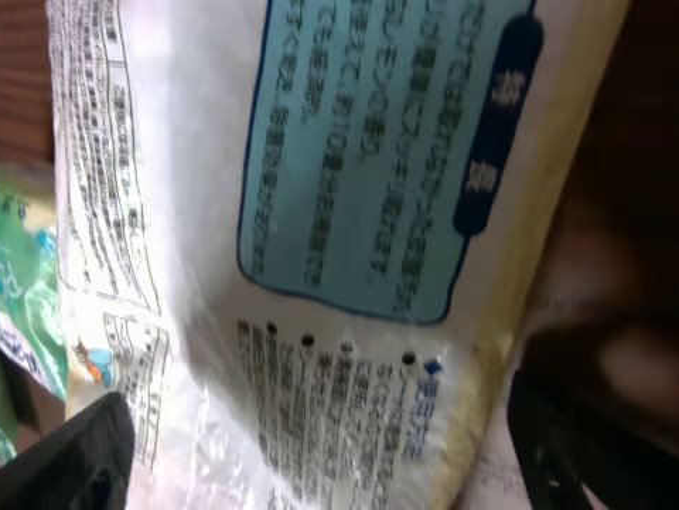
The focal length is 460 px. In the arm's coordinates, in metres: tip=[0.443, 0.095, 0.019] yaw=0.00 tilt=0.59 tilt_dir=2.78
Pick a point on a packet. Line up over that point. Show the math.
Packet: at (17, 213)
Going straight down, the gripper lands at: (305, 421)
Offset right in the image ≈ -0.102 m
Offset up in the image ≈ 0.035 m
Image right, in the arm's axes = (cos(yaw), sin(yaw)) = (cos(0.00), sin(0.00)) = (1.000, 0.000)
Image up, in the arm's axes = (-sin(yaw), cos(yaw)) = (0.000, 1.000)
Move = offset right × image right + offset up × image up = -0.102 × (1.000, 0.000) + 0.035 × (0.000, 1.000) = (-0.102, 0.035) m
Goal = tip + move = (0.443, 0.095) + (-0.102, 0.035) = (0.341, 0.130) m
Length of the move = √((-0.102)² + 0.035²) = 0.108 m
Already lined up (within 0.02 m)? 0.108 ≥ 0.02, so no
